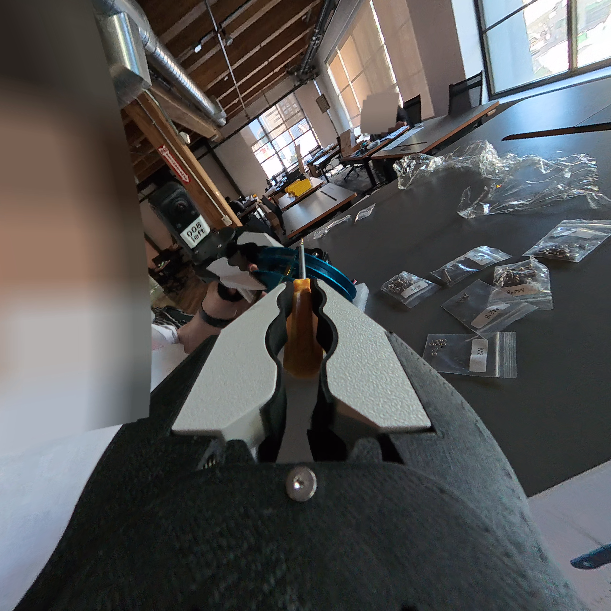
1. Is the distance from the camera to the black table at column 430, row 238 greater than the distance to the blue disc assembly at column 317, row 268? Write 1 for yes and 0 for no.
1
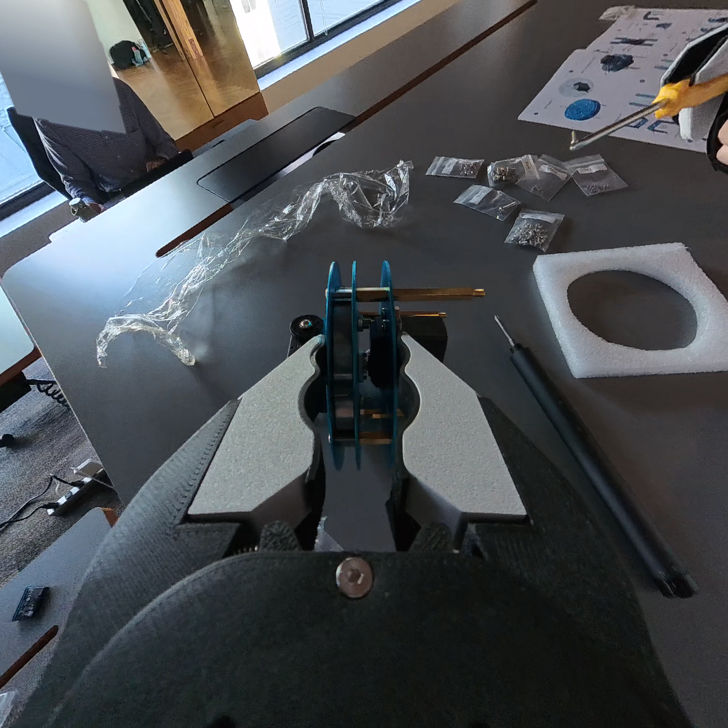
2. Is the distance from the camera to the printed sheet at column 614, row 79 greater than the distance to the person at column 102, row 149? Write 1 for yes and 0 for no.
0
